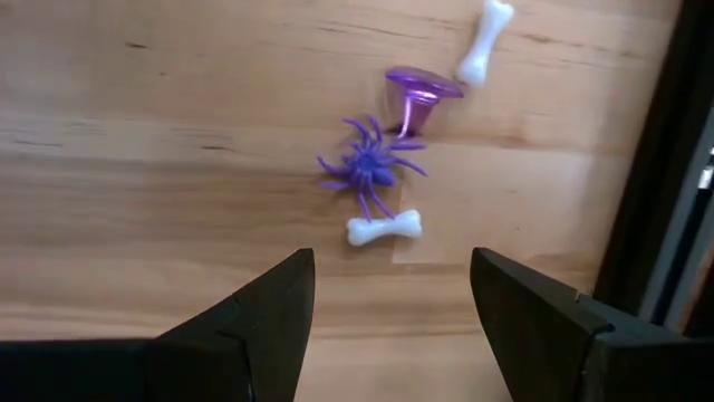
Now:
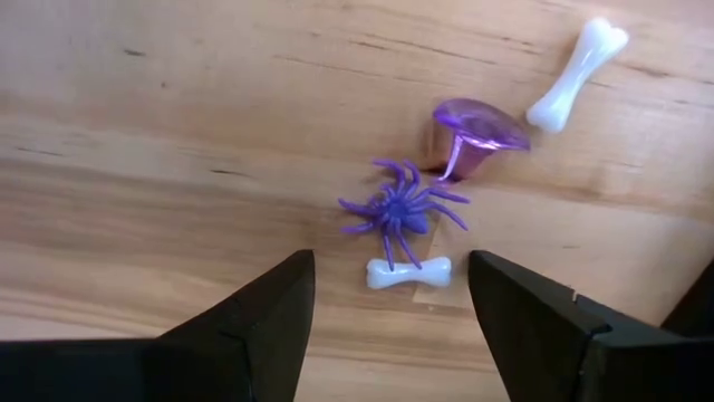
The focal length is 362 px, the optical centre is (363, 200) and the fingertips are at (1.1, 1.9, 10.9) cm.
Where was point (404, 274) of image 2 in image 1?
[381, 227]
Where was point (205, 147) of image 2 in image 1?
[197, 127]
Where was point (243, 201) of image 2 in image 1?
[233, 175]
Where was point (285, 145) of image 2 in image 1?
[267, 118]
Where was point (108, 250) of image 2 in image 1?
[105, 242]
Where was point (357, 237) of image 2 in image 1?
[336, 200]
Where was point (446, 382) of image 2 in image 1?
[437, 352]
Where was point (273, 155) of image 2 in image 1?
[257, 128]
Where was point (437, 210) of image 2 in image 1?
[401, 164]
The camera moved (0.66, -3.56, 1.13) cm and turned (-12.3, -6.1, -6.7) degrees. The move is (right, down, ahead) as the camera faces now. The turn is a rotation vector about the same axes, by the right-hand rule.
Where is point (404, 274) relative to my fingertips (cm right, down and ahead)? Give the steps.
Match in image 1: (381, 227)
Lens distortion: small
Corrected for the turn = (381, 227) rotated by (12.3, 6.1, 6.7) degrees = (422, 153)
Shift in y = 153 - 274 = -121 px
Pixels from centre = 153 - 200 = -47 px
Depth = (focal length × move down - pixels from centre × move ahead) / shift = (362 × (-3.56) - (-47) × 1.13) / (-121) = (-1288.72 - (-53.11)) / (-121) = -1235.61 / (-121) = 10.2 cm
Right of the camera = (x - centre x) × depth / focal length = (404 - 363) × 10.2 / 362 = 1.2 cm
Down from the camera = (y - centre y) × depth / focal length = (274 - 200) × 10.2 / 362 = 2.1 cm
From the fingertips = (right, down, depth) - fingertips = (1.2, 2.1, 10.2) - (1.1, 1.9, 10.9) = (0.1, 0.2, -0.7) cm
Would closing now pinch that exact spot? yes
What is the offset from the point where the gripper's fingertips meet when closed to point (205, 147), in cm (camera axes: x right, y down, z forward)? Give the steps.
Match in image 1: (197, 127)
Lens distortion: small
Corrected for the turn = (197, 127) rotated by (12.3, 6.1, 6.7) degrees = (246, 28)
Shift in y = 28 - 147 = -119 px
Pixels from centre = 28 - 200 = -172 px
Depth = (focal length × move down - pixels from centre × move ahead) / shift = (362 × (-3.56) - (-172) × 1.13) / (-119) = (-1288.72 - (-194.36)) / (-119) = -1094.36 / (-119) = 9.2 cm
Right of the camera = (x - centre x) × depth / focal length = (205 - 363) × 9.2 / 362 = -4.0 cm
Down from the camera = (y - centre y) × depth / focal length = (147 - 200) × 9.2 / 362 = -1.3 cm
From the fingertips = (right, down, depth) - fingertips = (-4.0, -1.3, 9.2) - (1.1, 1.9, 10.9) = (-5.1, -3.2, -1.7) cm
Would closing now pinch that exact spot? no
